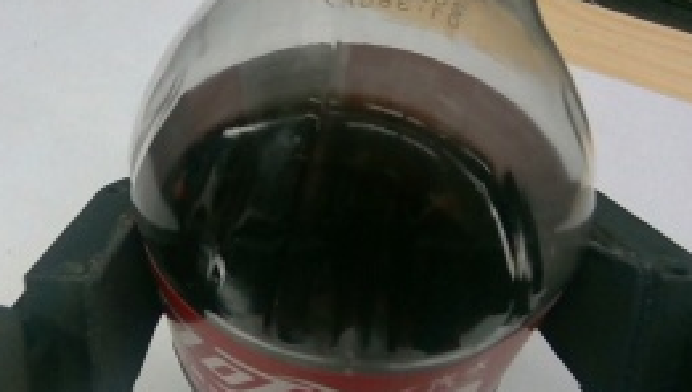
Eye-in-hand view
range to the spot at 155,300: 4 in
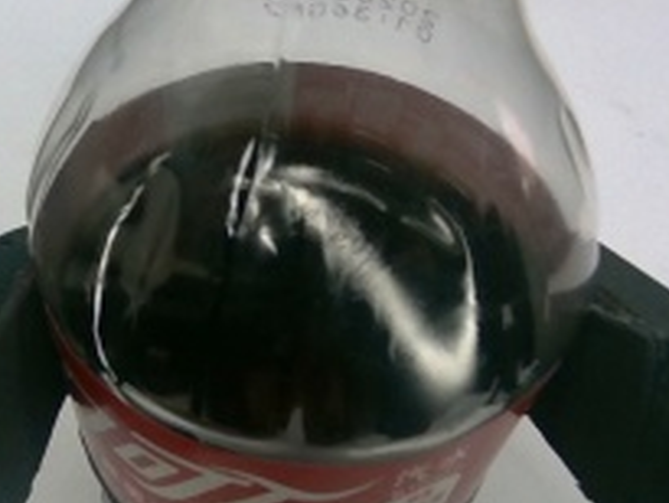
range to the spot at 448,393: 3 in
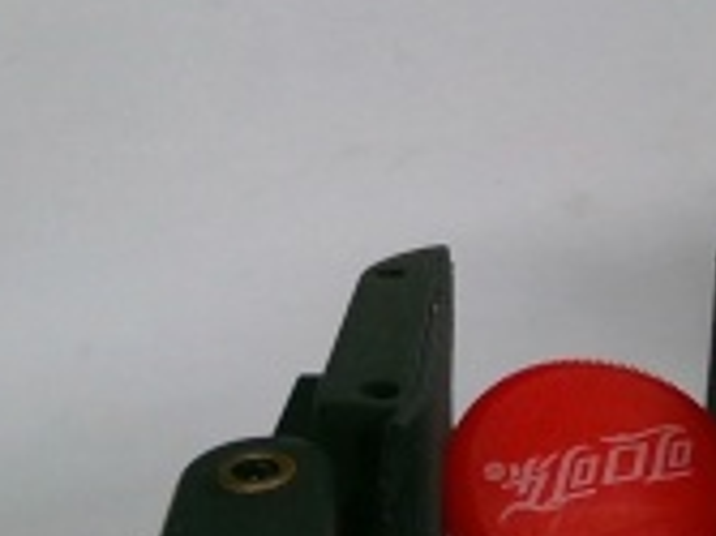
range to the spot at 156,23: 12 in
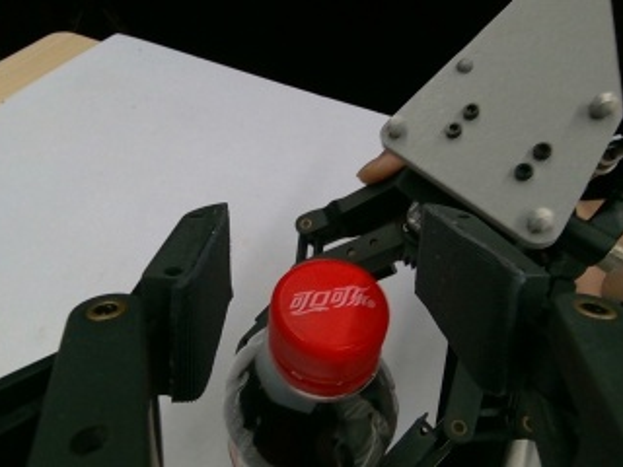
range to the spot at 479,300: 3 in
